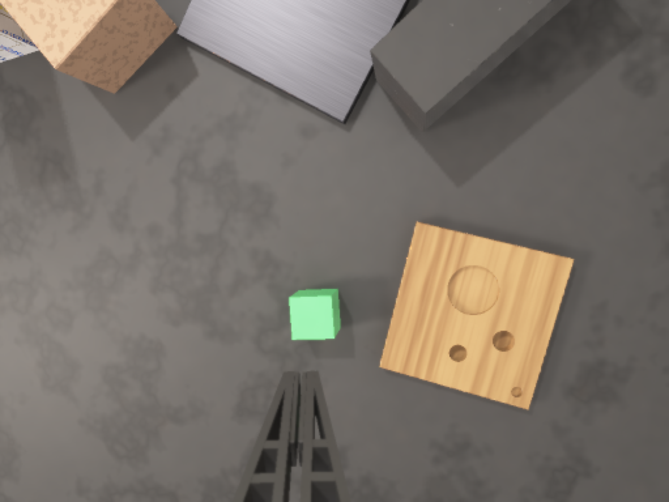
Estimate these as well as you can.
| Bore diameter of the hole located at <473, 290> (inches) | 1 inch |
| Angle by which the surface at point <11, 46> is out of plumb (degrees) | 0° |
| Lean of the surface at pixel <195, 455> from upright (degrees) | 90° |
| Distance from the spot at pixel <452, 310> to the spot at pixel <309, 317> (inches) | 3 inches |
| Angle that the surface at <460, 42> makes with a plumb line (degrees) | 90° |
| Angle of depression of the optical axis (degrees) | 80° |
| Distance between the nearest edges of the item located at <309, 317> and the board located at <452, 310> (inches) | 1 inch |
